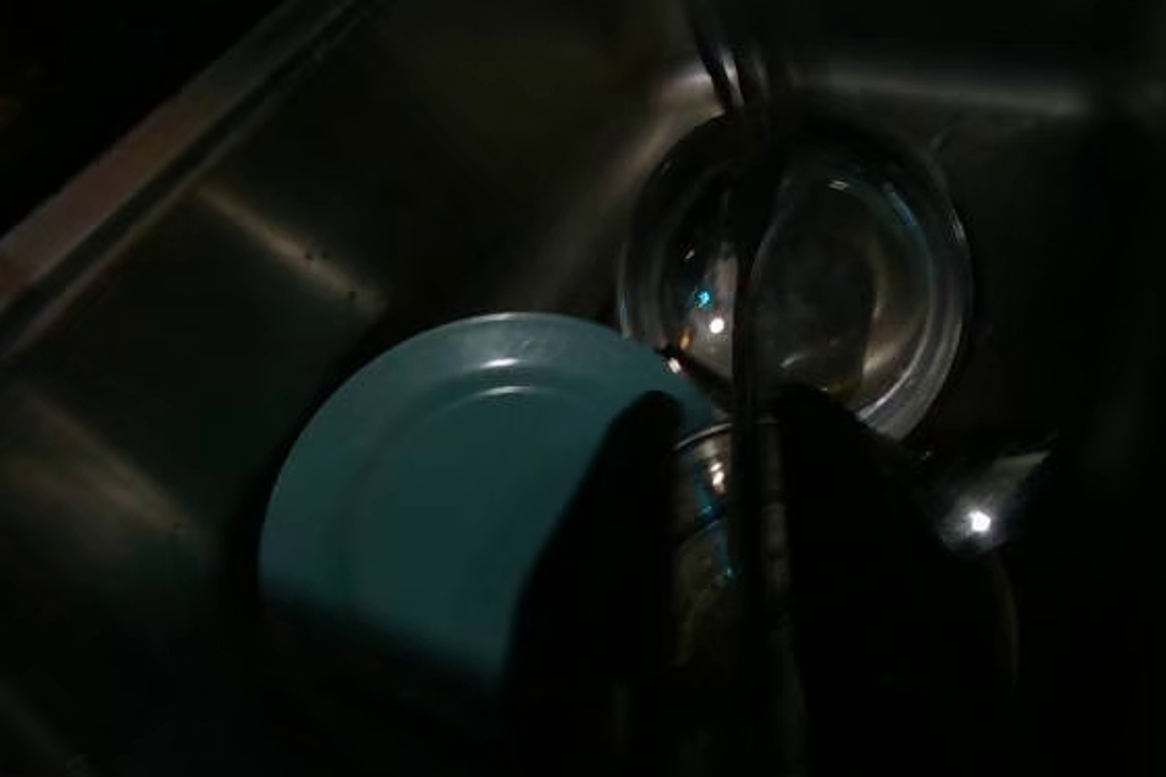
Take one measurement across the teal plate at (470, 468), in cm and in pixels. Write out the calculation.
Real span ≈ 17.3 cm
Endpoints: (337, 627), (591, 325)
Span in the image = √((591 − 337)² + (627 − 325)²) = 395 px
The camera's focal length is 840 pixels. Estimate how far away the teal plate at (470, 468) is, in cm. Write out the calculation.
Distance from the camera = focal length × real span ÷ span in the image = 840 × 17.3 ÷ 395 = 36.8 cm
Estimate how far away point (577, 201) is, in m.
0.487
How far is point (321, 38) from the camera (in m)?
0.340
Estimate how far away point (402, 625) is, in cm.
34.8
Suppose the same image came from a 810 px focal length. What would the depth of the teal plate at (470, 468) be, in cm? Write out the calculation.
Distance from the camera = focal length × real span ÷ span in the image = 810 × 17.3 ÷ 395 = 35.5 cm
